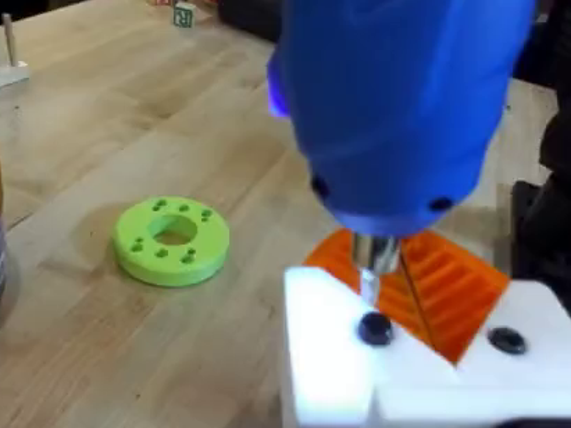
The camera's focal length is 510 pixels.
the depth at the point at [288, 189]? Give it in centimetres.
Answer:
49.6 cm or so.
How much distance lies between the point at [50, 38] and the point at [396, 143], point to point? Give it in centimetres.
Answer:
Approximately 71.7 cm.
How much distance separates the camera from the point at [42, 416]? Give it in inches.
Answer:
10.8 in, roughly.
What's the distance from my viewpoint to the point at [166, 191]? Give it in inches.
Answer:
It's about 18.0 in away.
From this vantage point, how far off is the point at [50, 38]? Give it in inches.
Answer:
Its depth is about 26.6 in.
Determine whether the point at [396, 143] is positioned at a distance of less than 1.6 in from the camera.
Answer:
no
